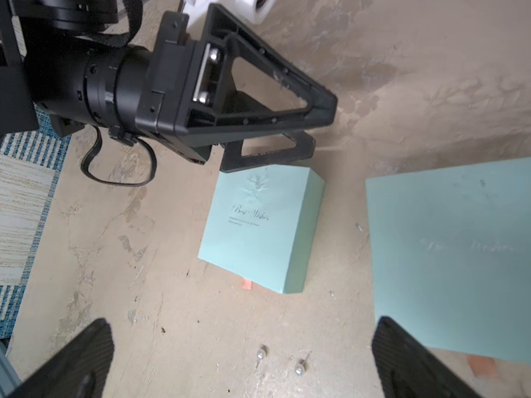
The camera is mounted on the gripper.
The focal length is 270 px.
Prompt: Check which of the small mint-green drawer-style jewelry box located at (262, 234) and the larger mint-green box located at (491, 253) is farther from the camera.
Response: the small mint-green drawer-style jewelry box

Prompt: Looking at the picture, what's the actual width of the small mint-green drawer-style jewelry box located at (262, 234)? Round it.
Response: about 4 in

